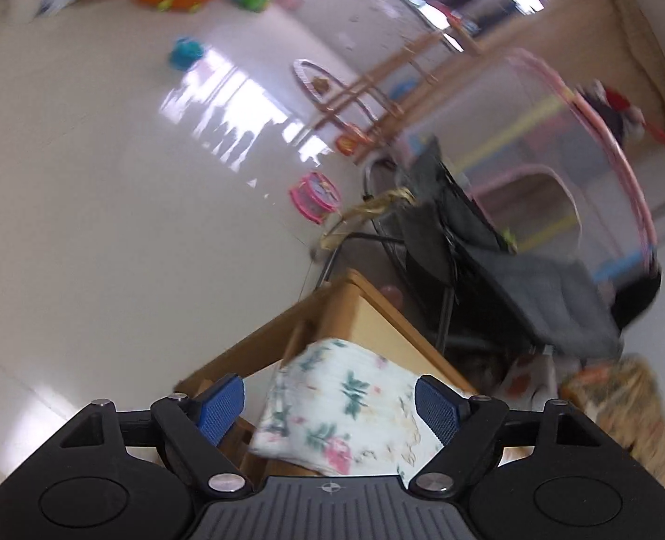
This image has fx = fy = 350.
What's the depth to point <545, 427>?
=> Measured from the camera, point <545, 427> is 2.6 inches away.
Measure point <549, 184> to point <488, 173>, straight line.
=> distance from point <549, 184> to point <488, 173> is roughly 9.8 inches
How do point <121, 336> and point <366, 254> compare, which is closer to the camera?
=> Of point <121, 336> and point <366, 254>, the lower depth value goes to point <121, 336>.
Compute the depth of point <169, 336> in camera coordinates.
=> Point <169, 336> appears at a camera distance of 26.1 inches.
Point <549, 184> — depth?
=> From the lens, point <549, 184> is about 44.7 inches away.
